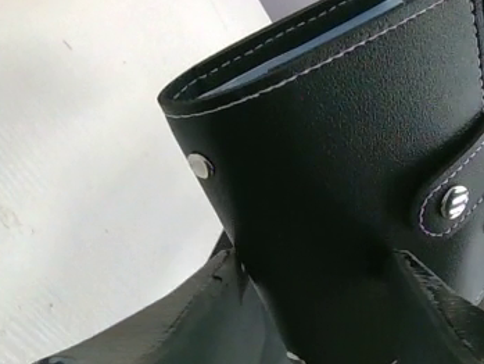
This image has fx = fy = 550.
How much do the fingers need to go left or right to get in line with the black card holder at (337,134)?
Right by 6 mm

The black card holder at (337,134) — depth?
124 mm

